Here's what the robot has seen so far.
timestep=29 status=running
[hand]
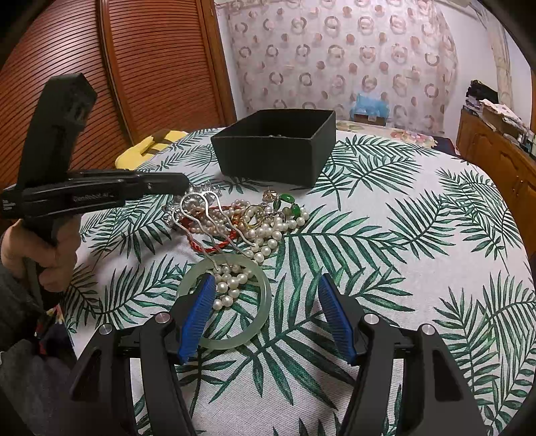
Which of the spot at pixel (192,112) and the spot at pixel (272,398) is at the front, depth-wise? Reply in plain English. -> The spot at pixel (192,112) and the spot at pixel (272,398) differ in depth, and the closer of them is the spot at pixel (272,398).
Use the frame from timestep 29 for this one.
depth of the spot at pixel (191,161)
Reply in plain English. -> The camera sees the spot at pixel (191,161) at a depth of 33.6 cm.
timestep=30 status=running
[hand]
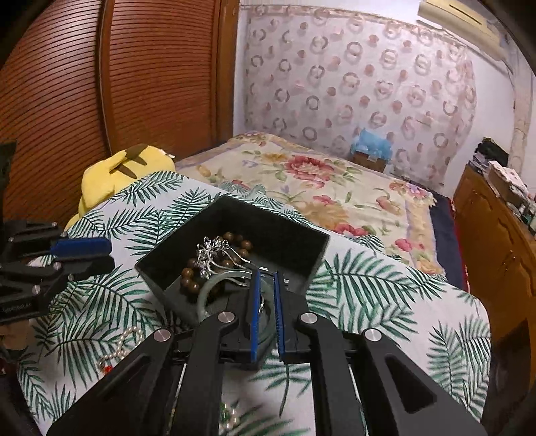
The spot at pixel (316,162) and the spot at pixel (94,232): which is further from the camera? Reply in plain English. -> Between the spot at pixel (94,232) and the spot at pixel (316,162), the one that lies farther from the camera is the spot at pixel (316,162).
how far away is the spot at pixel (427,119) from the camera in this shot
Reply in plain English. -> Seen from the camera, the spot at pixel (427,119) lies at a depth of 121.2 cm.
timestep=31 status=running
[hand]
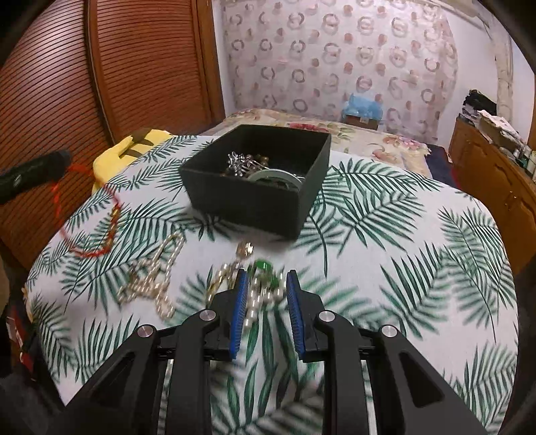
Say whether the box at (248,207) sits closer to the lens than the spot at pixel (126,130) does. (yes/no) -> Yes.
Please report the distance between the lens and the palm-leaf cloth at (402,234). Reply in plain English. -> The camera sees the palm-leaf cloth at (402,234) at a depth of 18.0 cm.
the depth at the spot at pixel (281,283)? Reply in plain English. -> In camera coordinates, the spot at pixel (281,283) has a depth of 15.6 cm.
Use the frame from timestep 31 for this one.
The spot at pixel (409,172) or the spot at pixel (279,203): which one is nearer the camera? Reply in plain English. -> Comparing how far the spot at pixel (409,172) and the spot at pixel (279,203) are from the camera, the nearer is the spot at pixel (279,203).
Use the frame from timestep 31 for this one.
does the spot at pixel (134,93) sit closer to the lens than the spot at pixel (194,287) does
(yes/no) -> No.
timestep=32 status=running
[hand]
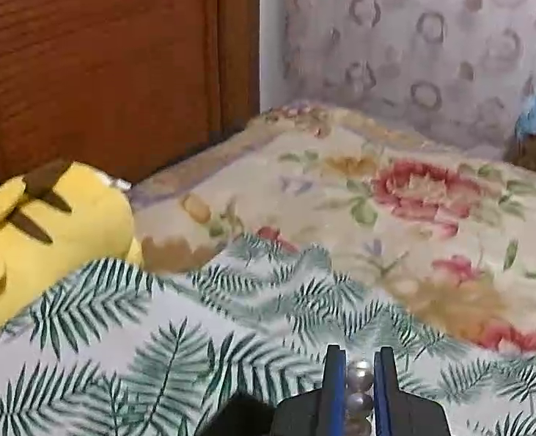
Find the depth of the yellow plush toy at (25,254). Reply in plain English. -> The z-distance from the camera to the yellow plush toy at (25,254) is 62.2 cm.
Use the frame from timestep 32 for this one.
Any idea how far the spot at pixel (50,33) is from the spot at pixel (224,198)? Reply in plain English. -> In the real scene, the spot at pixel (50,33) and the spot at pixel (224,198) are separated by 54.1 cm, point to point.
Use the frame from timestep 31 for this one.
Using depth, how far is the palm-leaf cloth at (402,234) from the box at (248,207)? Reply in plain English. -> The straight-line distance between the palm-leaf cloth at (402,234) and the box at (248,207) is 15.8 cm.
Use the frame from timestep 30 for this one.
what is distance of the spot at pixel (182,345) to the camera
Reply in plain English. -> Along the camera's viewing axis, the spot at pixel (182,345) is 6.6 cm out.
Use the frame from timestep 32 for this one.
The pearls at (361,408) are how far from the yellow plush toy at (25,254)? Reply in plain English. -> A straight line from the yellow plush toy at (25,254) to the pearls at (361,408) would be 65.4 cm long.
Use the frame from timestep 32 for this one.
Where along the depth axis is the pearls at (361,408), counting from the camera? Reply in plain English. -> The distance from the camera to the pearls at (361,408) is 10.5 cm.
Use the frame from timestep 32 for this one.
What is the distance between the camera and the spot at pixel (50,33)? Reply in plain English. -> The distance from the camera to the spot at pixel (50,33) comes out to 82.0 cm.
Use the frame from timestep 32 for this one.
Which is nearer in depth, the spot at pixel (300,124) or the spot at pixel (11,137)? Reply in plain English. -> Depth-wise, of the spot at pixel (300,124) and the spot at pixel (11,137), the nearer is the spot at pixel (11,137).
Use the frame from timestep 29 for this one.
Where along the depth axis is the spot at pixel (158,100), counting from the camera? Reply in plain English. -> The camera sees the spot at pixel (158,100) at a depth of 82.3 cm.
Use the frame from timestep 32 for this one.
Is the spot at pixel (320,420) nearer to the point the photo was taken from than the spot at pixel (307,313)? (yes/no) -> Yes.
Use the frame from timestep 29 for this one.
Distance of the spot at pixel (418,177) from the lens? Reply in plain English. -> The image puts the spot at pixel (418,177) at a depth of 20.8 cm.
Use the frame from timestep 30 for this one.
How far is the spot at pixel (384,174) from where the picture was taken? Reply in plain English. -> Looking through the camera, the spot at pixel (384,174) is about 109.9 cm away.
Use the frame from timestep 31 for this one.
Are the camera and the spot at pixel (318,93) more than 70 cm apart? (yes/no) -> Yes.
